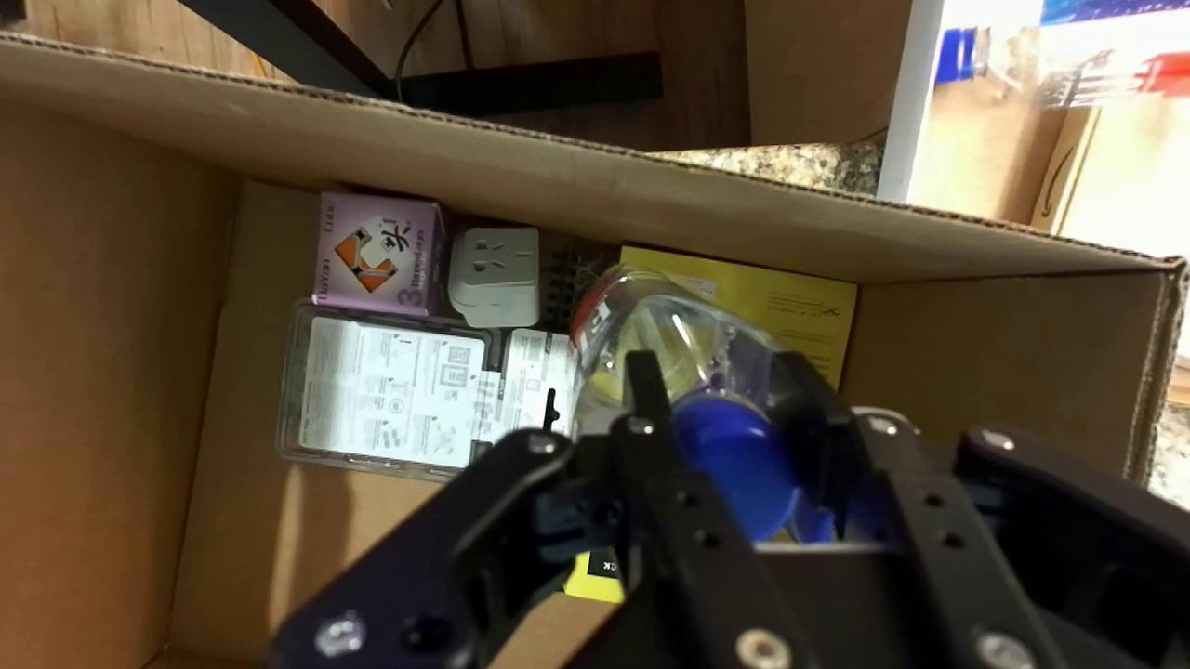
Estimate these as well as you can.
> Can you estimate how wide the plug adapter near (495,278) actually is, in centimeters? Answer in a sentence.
To grasp the plug adapter near (495,278), the gripper must open about 5.0 cm.
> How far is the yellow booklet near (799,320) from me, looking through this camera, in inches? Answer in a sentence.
From where the picture was taken, the yellow booklet near (799,320) is about 15.5 in away.
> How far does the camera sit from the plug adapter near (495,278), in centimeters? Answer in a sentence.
Relative to the camera, the plug adapter near (495,278) sits at a depth of 37.6 cm.
